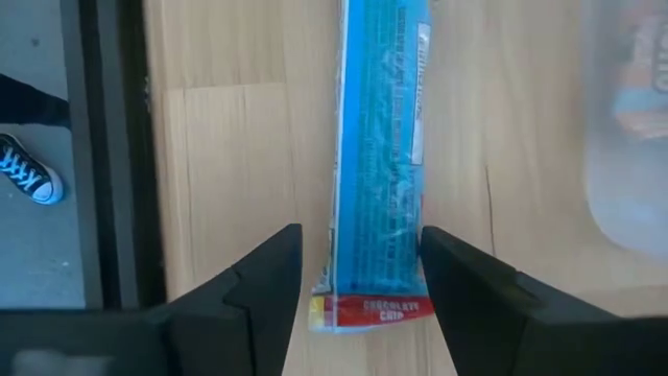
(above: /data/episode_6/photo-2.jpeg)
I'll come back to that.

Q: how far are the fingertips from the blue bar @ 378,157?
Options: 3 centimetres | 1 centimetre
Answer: 3 centimetres
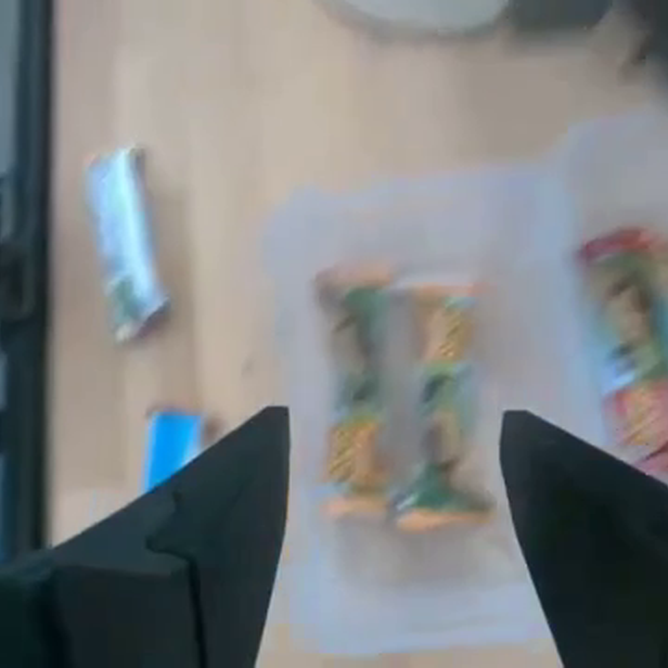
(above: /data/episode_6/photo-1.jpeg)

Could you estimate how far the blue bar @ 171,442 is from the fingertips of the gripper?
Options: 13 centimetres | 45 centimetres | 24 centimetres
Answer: 24 centimetres
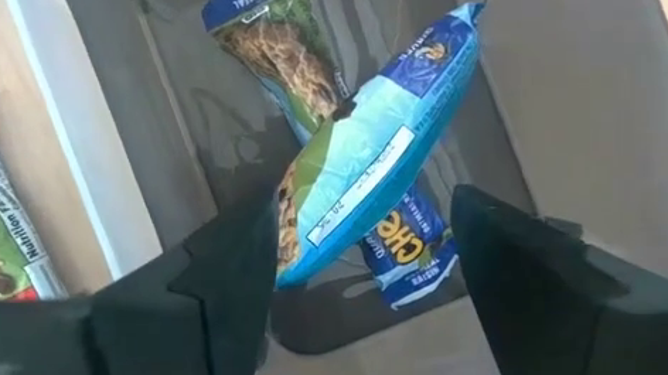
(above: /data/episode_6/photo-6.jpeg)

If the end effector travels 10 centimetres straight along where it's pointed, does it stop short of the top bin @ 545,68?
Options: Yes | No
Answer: No
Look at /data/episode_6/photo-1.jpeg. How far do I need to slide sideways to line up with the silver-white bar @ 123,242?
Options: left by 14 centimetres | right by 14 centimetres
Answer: left by 14 centimetres
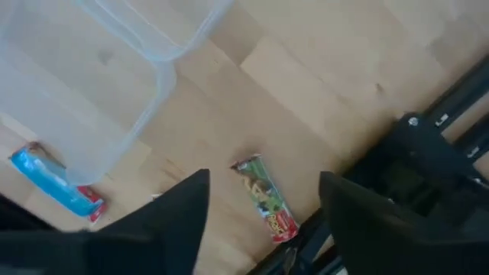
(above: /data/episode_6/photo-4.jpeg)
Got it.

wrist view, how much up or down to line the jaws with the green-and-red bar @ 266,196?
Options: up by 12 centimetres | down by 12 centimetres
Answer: down by 12 centimetres
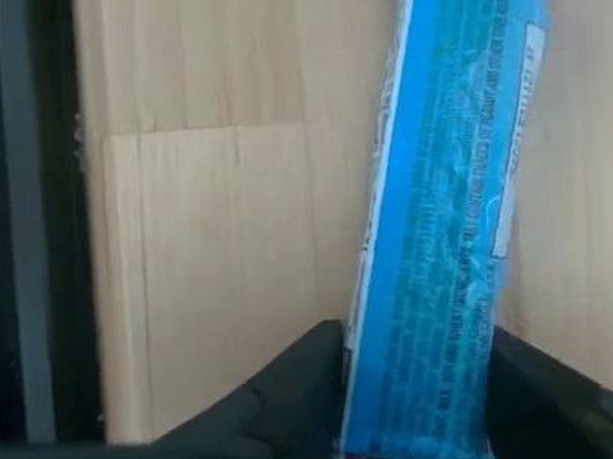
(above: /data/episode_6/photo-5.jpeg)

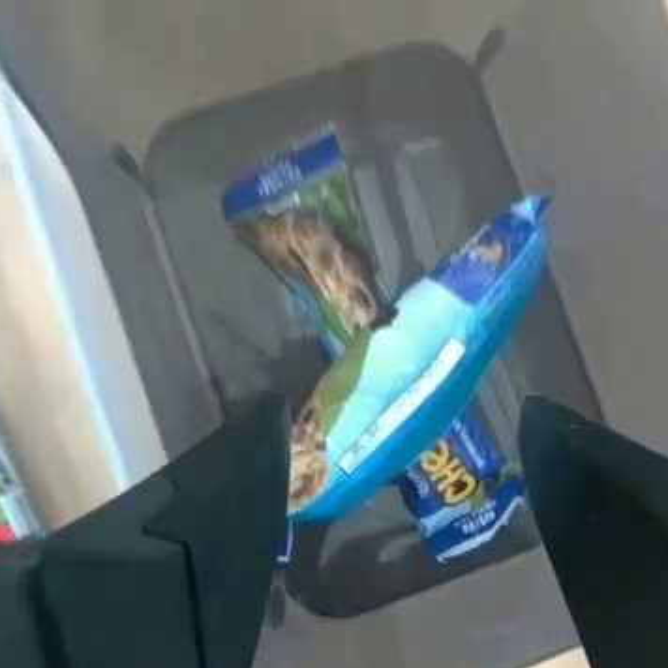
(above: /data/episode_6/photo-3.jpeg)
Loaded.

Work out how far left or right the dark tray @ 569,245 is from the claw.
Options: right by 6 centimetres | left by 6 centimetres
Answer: right by 6 centimetres
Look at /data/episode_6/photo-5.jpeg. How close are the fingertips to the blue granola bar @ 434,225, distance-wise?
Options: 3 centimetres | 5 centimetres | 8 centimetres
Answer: 3 centimetres
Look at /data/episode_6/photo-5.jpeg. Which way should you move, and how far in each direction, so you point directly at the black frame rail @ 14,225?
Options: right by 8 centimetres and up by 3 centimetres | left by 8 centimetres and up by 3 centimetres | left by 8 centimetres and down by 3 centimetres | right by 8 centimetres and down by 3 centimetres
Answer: left by 8 centimetres and up by 3 centimetres
